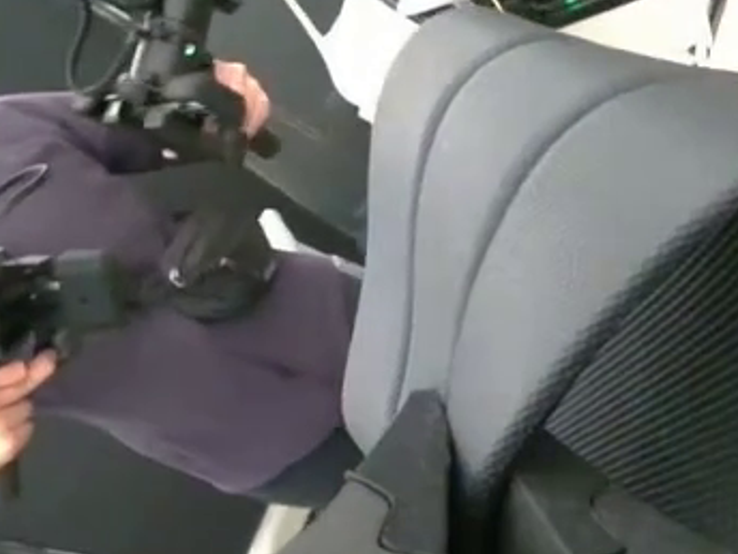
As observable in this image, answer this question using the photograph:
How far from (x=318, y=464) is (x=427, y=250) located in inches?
30.38

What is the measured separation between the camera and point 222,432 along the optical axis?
79.0cm

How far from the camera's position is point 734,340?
0.376 ft

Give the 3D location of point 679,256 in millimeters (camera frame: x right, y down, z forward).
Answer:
(32, -2, 71)

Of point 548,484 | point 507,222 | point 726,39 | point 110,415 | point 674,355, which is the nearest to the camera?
point 548,484

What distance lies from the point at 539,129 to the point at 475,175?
0.045 feet

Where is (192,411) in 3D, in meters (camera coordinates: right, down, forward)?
(-0.197, 0.151, 0.774)

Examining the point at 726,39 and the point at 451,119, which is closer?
the point at 451,119

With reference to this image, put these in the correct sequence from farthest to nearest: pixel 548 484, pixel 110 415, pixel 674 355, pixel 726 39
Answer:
1. pixel 110 415
2. pixel 726 39
3. pixel 674 355
4. pixel 548 484

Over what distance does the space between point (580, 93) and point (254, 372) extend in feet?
2.438

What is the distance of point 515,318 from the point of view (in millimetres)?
86

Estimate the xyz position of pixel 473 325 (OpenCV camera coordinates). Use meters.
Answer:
(0.014, 0.007, 0.095)

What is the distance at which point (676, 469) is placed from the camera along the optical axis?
125mm

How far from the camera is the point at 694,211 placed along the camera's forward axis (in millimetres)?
70

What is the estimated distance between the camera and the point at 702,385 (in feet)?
0.393

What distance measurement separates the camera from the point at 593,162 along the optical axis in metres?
0.087

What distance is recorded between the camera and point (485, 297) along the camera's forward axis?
9.4 cm

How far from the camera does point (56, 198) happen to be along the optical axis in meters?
0.673

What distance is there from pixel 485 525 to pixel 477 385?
18mm

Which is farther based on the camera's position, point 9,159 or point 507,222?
point 9,159

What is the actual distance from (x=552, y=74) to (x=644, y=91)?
19 millimetres
